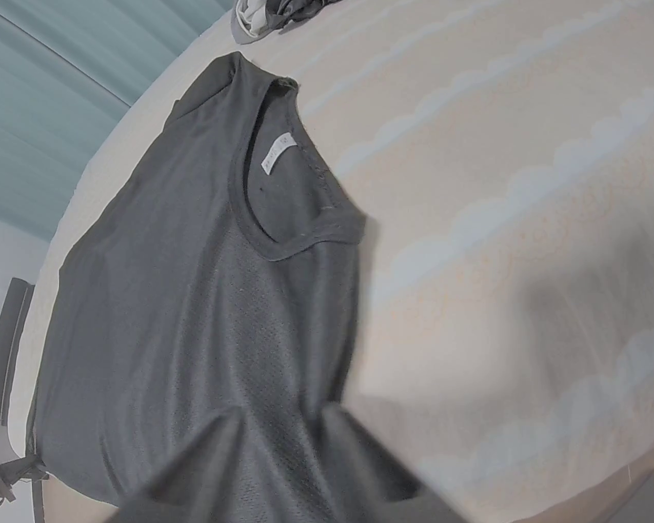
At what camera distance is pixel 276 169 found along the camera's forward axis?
0.174m

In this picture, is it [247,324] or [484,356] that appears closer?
[484,356]

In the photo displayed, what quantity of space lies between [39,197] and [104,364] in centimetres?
236.8

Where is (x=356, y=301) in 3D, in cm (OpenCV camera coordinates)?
(1.3, 1.7, 11.5)

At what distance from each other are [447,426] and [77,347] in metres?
0.389

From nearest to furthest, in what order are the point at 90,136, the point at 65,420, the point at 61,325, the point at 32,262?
the point at 65,420, the point at 61,325, the point at 90,136, the point at 32,262

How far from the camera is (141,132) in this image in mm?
494

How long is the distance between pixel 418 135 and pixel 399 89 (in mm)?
47

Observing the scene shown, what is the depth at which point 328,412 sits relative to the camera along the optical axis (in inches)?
3.88

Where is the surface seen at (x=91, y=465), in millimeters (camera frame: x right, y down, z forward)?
(-230, 212, 158)

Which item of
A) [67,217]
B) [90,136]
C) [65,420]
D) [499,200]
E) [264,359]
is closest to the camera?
[499,200]

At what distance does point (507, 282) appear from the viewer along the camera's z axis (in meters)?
0.092

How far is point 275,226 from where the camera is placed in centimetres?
15.4

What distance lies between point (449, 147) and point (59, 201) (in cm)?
253.6

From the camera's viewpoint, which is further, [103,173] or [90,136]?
[90,136]

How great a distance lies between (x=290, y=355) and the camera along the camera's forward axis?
125 mm

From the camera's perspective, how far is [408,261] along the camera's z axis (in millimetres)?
112

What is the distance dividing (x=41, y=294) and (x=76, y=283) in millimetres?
517

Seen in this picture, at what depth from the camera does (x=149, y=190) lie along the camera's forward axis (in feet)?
0.897

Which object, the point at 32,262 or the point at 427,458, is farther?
the point at 32,262

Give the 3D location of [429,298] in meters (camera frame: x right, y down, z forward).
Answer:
(0.040, 0.014, 0.102)

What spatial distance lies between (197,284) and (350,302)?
3.93 inches

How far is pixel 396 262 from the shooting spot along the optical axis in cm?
11.4
